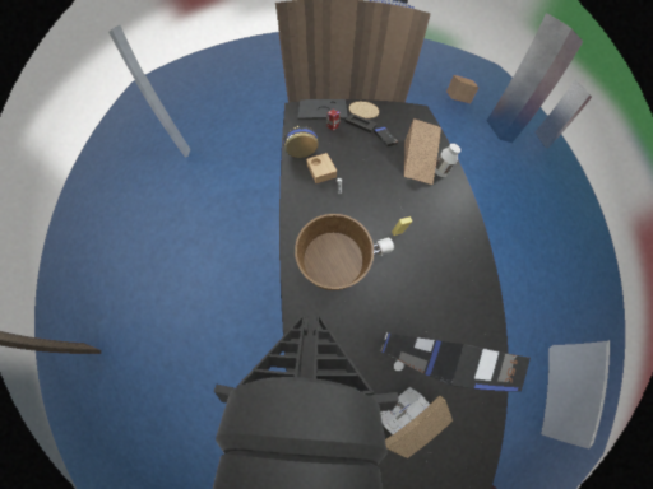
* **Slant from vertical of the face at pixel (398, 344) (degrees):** 0 deg
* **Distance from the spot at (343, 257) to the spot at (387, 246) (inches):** 3.6 inches
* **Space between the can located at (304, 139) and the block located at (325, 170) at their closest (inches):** 0.9 inches
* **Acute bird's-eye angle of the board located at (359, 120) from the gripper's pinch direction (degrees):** 32 deg
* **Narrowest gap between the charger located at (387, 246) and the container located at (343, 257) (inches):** 0.4 inches
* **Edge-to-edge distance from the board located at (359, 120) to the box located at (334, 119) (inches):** 1.1 inches
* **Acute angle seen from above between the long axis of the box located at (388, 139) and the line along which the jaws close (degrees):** 64 deg
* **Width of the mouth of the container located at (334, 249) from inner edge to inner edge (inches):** 5.2 inches
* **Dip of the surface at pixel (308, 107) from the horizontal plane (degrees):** 0 deg
